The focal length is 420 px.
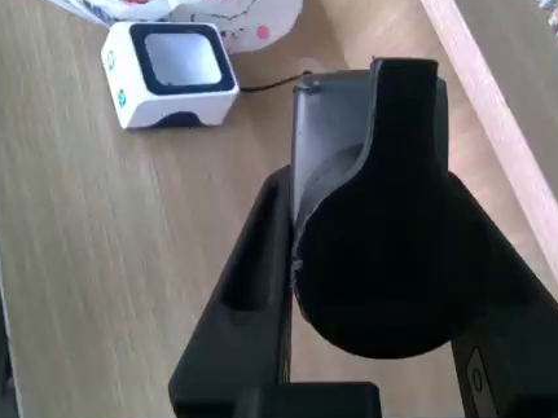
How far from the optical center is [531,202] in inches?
11.32

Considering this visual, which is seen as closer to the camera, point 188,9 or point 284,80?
point 188,9

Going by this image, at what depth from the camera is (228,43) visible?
0.52 meters

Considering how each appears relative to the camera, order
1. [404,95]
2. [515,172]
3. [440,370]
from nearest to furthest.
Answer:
[404,95] < [515,172] < [440,370]

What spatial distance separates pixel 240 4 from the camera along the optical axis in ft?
1.55

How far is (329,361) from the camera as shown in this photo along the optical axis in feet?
1.46

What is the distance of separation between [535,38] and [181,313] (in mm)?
427

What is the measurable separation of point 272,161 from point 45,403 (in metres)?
0.32

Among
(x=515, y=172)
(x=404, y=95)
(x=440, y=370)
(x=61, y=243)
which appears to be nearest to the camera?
(x=404, y=95)

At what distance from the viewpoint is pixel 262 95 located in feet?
1.82

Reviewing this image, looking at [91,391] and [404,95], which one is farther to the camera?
[91,391]

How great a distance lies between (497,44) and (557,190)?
0.14 m

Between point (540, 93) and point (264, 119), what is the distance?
1.031 ft

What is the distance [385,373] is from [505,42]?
0.36 m

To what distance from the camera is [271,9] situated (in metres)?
0.51

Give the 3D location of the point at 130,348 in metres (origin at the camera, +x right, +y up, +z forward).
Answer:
(-0.123, -0.117, 0.369)

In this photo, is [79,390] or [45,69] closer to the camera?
[79,390]

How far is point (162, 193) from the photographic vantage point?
436 millimetres

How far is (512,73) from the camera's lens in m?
0.33

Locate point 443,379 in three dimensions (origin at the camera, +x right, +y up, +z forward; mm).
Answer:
(206, -214, 511)

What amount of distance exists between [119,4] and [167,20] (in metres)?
0.05

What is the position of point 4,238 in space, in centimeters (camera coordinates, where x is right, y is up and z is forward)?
(-21.6, -2.3, 35.7)

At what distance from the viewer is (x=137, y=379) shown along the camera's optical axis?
0.36 m
